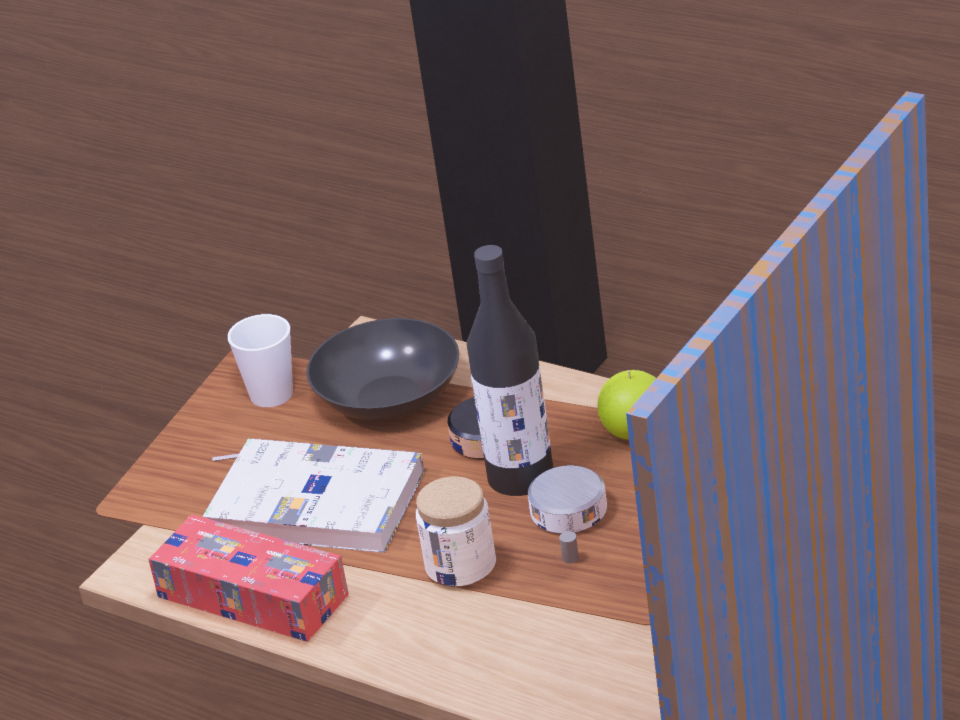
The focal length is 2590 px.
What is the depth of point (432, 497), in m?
2.752
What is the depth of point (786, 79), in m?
5.396
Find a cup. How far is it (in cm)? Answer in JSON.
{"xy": [264, 358], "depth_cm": 304.3}
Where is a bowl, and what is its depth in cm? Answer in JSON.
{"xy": [383, 368], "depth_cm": 311.9}
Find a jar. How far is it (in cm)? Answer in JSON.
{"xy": [455, 531], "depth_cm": 273.0}
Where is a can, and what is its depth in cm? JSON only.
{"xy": [567, 499], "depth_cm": 282.1}
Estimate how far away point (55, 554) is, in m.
4.387
